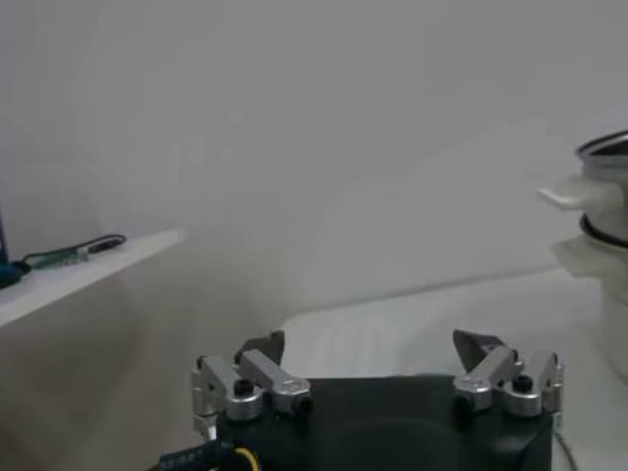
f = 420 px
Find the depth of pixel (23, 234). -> roughly 0.868 meters
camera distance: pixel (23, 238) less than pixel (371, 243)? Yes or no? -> no
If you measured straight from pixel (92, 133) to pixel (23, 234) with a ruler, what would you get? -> roughly 0.262 meters
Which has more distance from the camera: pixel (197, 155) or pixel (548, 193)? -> pixel (197, 155)
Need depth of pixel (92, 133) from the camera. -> roughly 0.789 meters
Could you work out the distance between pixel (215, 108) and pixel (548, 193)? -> roughly 0.557 meters
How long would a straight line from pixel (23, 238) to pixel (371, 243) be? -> roughly 0.685 meters
